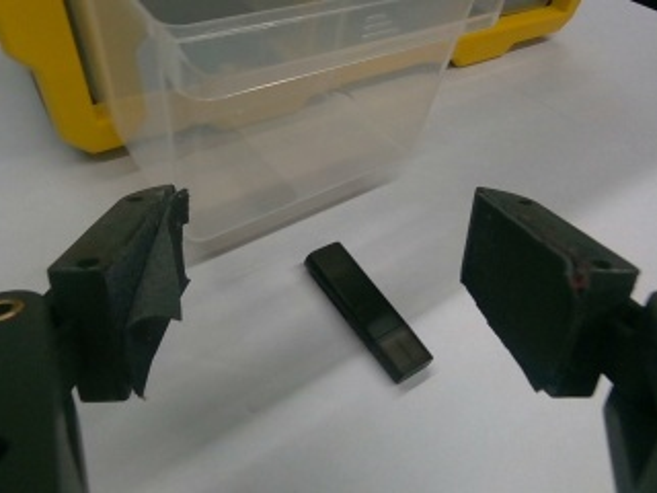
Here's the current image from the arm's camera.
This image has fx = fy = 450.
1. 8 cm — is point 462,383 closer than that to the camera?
No.
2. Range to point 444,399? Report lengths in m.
Roughly 0.158 m.
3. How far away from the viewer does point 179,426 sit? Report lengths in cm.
Estimated at 13.7 cm.
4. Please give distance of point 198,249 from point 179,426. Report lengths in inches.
roughly 2.9 in
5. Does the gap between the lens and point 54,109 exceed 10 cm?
Yes.
